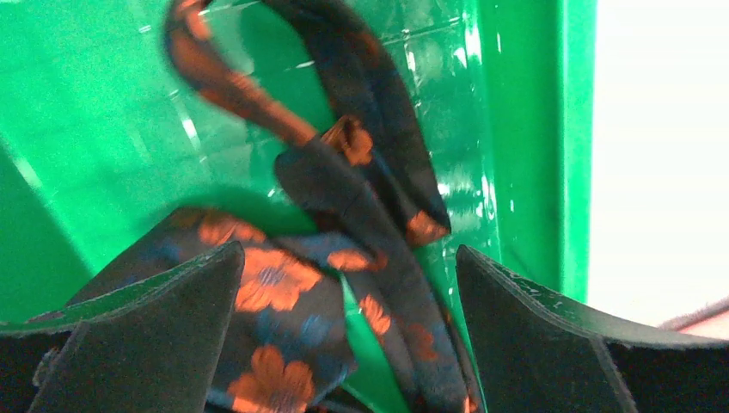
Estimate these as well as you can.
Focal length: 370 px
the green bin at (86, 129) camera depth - 172 mm.
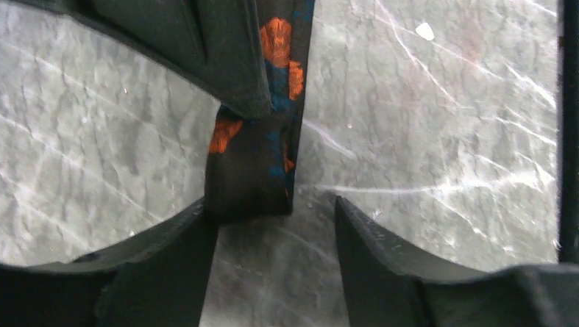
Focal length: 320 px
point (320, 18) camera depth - 173 mm.
